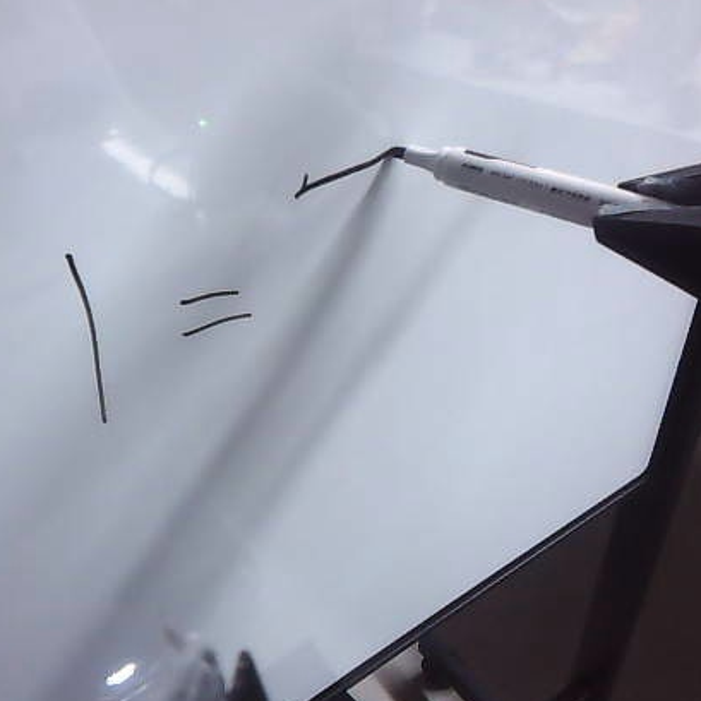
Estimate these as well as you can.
The forward distance from the fingertips along the approach axis to the whiteboard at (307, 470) is 249 mm.
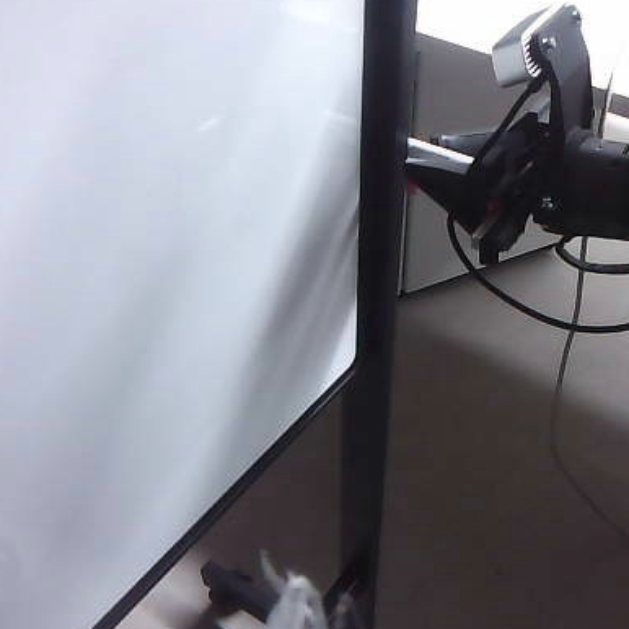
The forward distance from the fingertips along the approach axis to the whiteboard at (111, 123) is 241 mm.
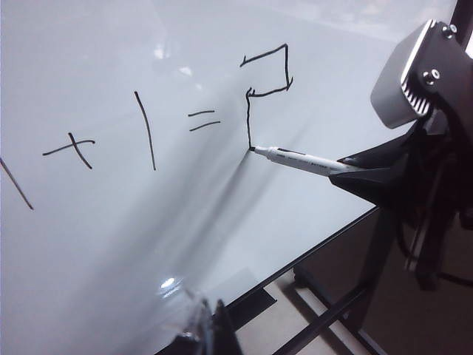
The forward distance from the fingertips along the approach axis to the whiteboard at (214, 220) is 235 mm.
